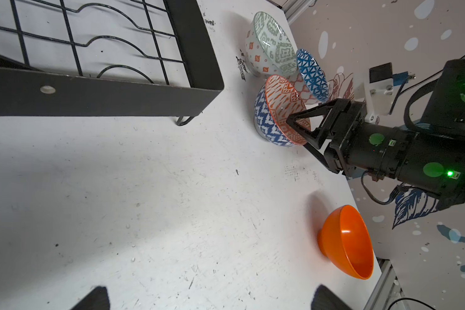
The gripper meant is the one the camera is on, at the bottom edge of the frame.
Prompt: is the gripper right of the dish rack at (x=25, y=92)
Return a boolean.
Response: true

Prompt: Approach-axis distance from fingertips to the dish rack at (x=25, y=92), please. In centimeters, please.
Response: About 8.5 cm along the axis.

